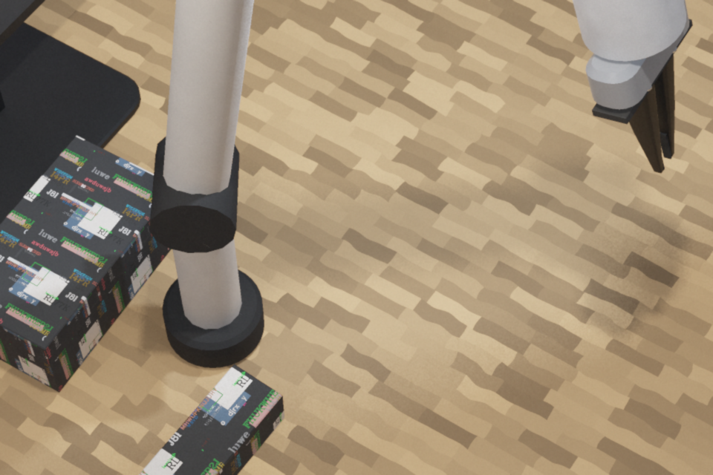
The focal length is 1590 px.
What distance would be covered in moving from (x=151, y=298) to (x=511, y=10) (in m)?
0.417

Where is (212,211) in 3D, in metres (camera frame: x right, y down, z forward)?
(-0.093, -0.017, 1.030)

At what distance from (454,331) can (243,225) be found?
191mm

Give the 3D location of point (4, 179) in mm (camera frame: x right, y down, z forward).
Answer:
(-284, -46, 1280)

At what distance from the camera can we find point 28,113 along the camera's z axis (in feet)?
4.321

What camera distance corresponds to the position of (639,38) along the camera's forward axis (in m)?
0.917

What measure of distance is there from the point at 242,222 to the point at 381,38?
0.222 metres

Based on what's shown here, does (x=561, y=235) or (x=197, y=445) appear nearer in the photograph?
(x=197, y=445)

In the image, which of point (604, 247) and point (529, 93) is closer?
point (604, 247)

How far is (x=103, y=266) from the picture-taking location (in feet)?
3.830

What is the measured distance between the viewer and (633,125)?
39.27 inches

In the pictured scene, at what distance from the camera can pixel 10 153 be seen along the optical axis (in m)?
1.295

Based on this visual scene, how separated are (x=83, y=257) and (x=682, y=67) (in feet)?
1.767

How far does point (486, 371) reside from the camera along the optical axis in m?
1.194

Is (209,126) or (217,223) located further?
(217,223)

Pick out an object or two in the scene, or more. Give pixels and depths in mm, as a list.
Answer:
- box (73, 260): 1171 mm

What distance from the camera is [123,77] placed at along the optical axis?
1.338 meters

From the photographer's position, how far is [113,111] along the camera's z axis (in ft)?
4.324
